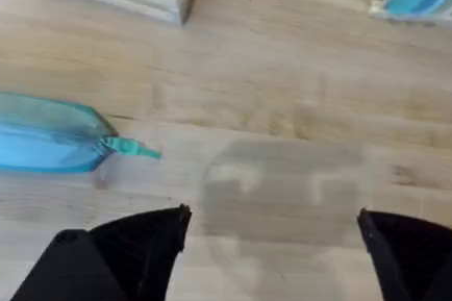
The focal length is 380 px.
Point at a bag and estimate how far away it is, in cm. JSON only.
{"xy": [17, 132], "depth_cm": 38.6}
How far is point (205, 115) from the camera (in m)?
0.473
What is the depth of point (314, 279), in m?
0.493
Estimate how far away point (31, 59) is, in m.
0.446
